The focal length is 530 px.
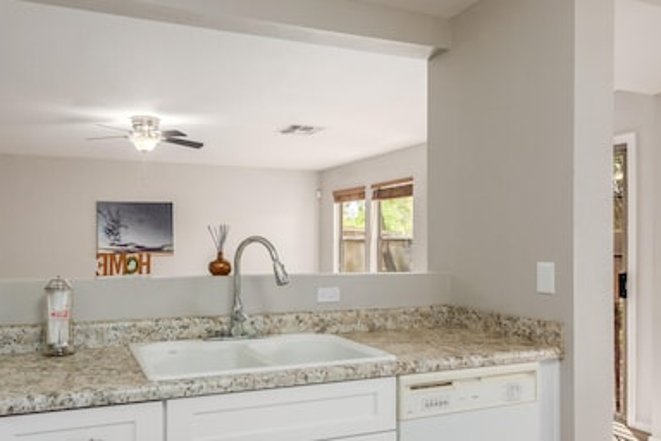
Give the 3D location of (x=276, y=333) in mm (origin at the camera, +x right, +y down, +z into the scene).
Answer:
(-235, 474, 2181)

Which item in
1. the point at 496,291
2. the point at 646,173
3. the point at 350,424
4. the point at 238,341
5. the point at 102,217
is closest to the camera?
the point at 350,424

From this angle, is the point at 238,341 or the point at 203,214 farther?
the point at 203,214

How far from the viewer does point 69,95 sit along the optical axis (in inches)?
141

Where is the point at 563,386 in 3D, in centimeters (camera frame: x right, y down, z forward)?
(85, 62, 208)

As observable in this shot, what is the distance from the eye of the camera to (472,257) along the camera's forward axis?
2.53 meters

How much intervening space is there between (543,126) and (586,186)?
29 cm

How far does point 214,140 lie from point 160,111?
122cm

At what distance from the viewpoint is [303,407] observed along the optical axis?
5.23 feet

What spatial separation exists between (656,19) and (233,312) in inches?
84.9

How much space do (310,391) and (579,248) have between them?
1.14 m

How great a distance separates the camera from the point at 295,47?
2957 mm

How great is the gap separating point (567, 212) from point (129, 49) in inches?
90.5

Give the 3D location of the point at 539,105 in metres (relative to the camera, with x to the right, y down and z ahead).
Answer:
(0.80, -0.44, 2.22)

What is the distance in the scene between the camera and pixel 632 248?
3.71m

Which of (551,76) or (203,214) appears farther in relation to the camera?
(203,214)

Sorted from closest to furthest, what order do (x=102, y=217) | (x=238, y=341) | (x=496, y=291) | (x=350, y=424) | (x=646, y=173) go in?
(x=350, y=424), (x=238, y=341), (x=496, y=291), (x=646, y=173), (x=102, y=217)

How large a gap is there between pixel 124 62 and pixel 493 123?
2070mm

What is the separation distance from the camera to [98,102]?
3780 mm

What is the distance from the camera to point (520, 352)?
200 centimetres

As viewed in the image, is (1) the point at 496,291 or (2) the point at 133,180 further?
(2) the point at 133,180

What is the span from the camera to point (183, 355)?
6.29 ft

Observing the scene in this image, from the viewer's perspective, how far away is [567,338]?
206cm
